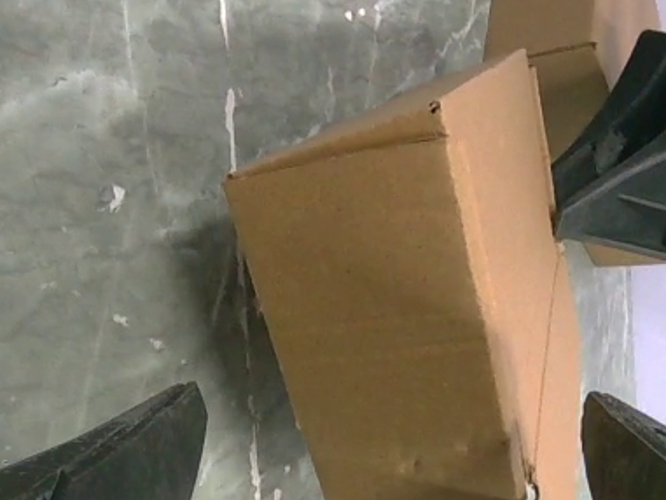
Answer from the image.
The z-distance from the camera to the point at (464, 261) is fourteen centimetres.
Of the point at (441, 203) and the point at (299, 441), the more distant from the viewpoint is the point at (299, 441).
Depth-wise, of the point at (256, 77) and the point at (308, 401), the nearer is the point at (308, 401).
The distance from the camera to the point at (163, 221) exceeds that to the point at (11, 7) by three centimetres.
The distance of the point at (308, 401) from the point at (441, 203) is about six centimetres.
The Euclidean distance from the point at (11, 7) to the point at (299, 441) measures fourteen centimetres.
